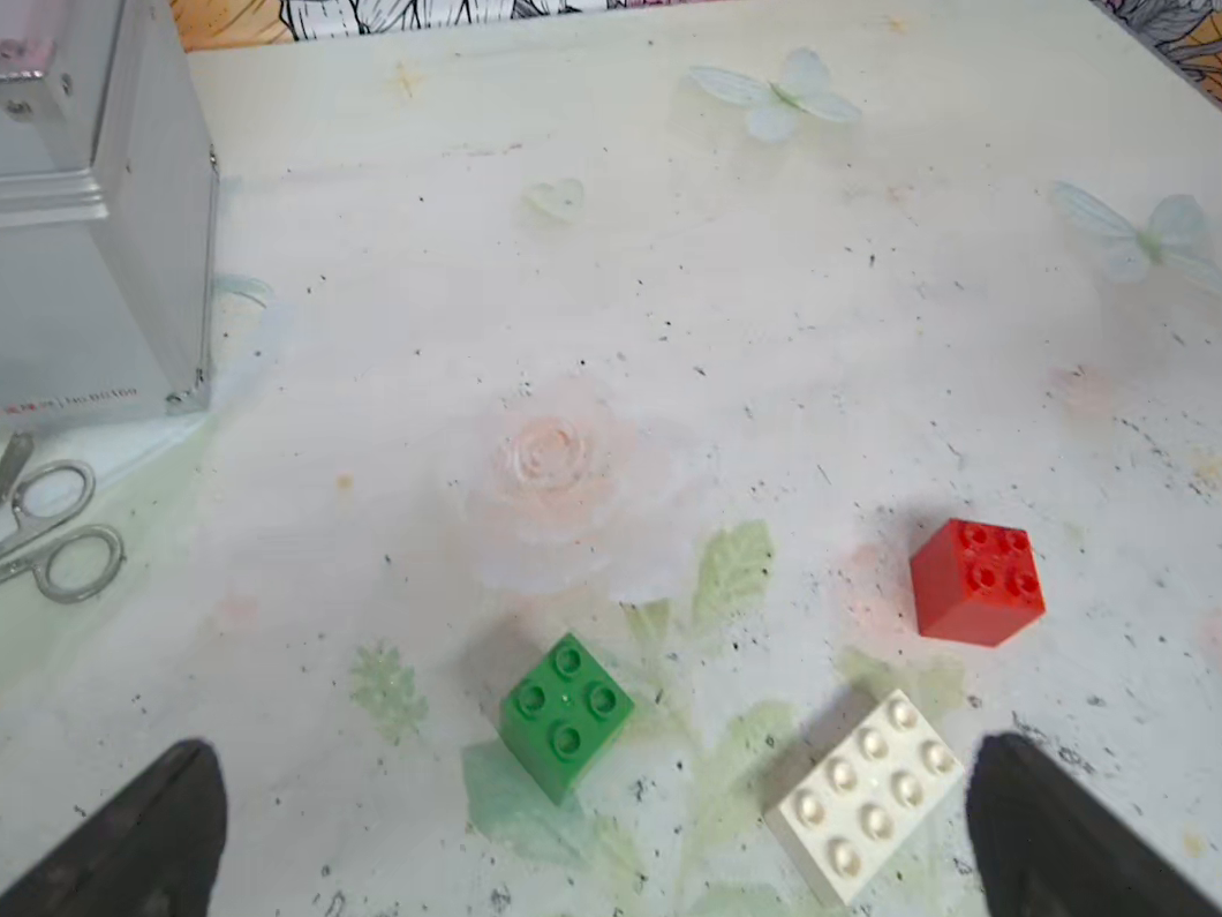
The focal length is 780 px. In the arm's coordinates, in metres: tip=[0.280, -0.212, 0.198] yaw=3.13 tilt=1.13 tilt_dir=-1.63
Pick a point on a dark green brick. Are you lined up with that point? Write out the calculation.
Dark green brick: at (565, 707)
Where the gripper would land if lowered straight down: (542, 908)
Offset right in the image ≈ 0.003 m
Offset up in the image ≈ 0.048 m
Image right, in the arm's axes = (cos(yaw), sin(yaw)) = (cos(3.13), sin(3.13)) = (-1.000, 0.012)
Image up, in the arm's axes = (-sin(yaw), cos(yaw)) = (-0.012, -1.000)
Move = offset right × image right + offset up × image up = 0.003 × (-1.000, 0.012) + 0.048 × (-0.012, -1.000) = (-0.004, -0.048) m
New position = tip + move = (0.280, -0.212) + (-0.004, -0.048) = (0.276, -0.260) m
Distance to move = √((-0.004)² + (-0.048)²) = 0.048 m
Lined up (within 0.02 m)? 0.048 ≥ 0.02, so no
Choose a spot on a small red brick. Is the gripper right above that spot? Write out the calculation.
Small red brick: at (972, 568)
Where the gripper would land if lowered straight down: (542, 908)
Offset right in the image ≈ 0.156 m
Offset up in the image ≈ 0.100 m
Image right, in the arm's axes = (cos(yaw), sin(yaw)) = (cos(3.13), sin(3.13)) = (-1.000, 0.012)
Image up, in the arm's axes = (-sin(yaw), cos(yaw)) = (-0.012, -1.000)
Move = offset right × image right + offset up × image up = 0.156 × (-1.000, 0.012) + 0.100 × (-0.012, -1.000) = (-0.157, -0.098) m
New position = tip + move = (0.280, -0.212) + (-0.157, -0.098) = (0.123, -0.310) m
Distance to move = √((-0.157)² + (-0.098)²) = 0.185 m
Lined up (within 0.02 m)? 0.185 ≥ 0.02, so no
